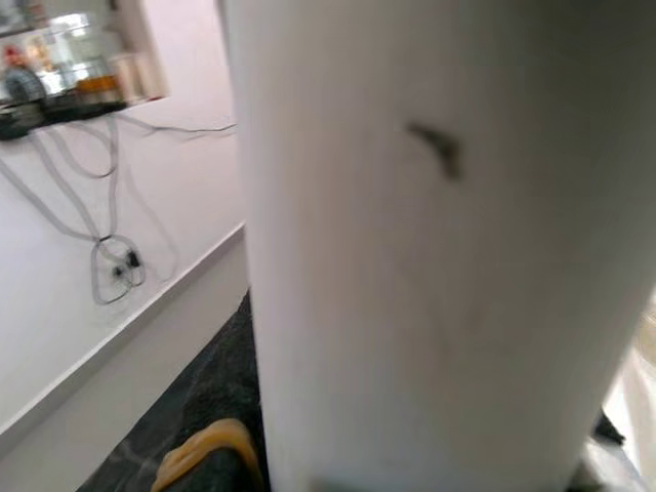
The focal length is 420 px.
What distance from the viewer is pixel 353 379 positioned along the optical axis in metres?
0.055

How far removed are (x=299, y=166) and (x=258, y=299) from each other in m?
0.023

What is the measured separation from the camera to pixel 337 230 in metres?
0.049

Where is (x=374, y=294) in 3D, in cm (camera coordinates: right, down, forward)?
(0.6, 0.6, 5.0)

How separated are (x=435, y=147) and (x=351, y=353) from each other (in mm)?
28

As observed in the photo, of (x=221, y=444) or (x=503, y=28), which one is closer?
(x=503, y=28)

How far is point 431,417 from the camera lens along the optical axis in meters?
0.055

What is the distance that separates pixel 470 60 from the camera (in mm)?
39

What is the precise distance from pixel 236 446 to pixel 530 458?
4.4cm

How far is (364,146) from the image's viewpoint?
0.045 meters

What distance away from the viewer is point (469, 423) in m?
0.055

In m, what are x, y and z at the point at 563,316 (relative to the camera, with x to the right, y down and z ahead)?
(0.028, 0.009, 0.049)

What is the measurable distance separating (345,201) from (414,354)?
21 millimetres

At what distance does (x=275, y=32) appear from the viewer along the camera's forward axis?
46mm

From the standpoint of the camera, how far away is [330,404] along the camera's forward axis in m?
0.058

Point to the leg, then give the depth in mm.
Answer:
[409, 256], 47 mm

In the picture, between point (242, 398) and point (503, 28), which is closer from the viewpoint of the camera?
point (503, 28)
